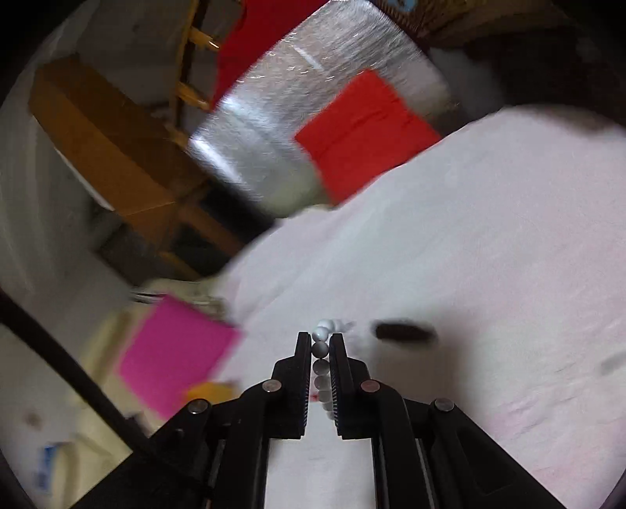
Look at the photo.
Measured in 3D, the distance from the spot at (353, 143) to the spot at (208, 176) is 70.6 cm.
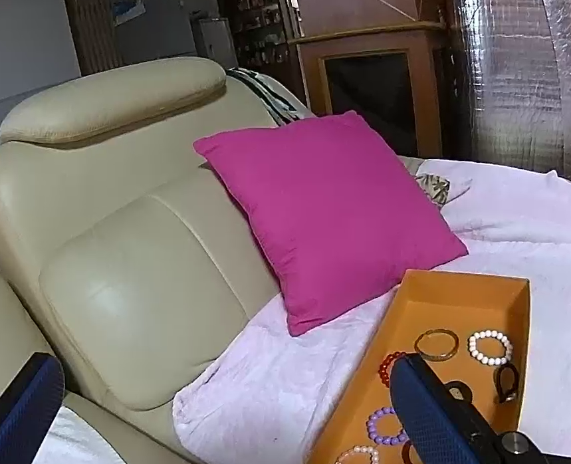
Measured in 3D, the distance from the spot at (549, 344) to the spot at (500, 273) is 20.8 cm.
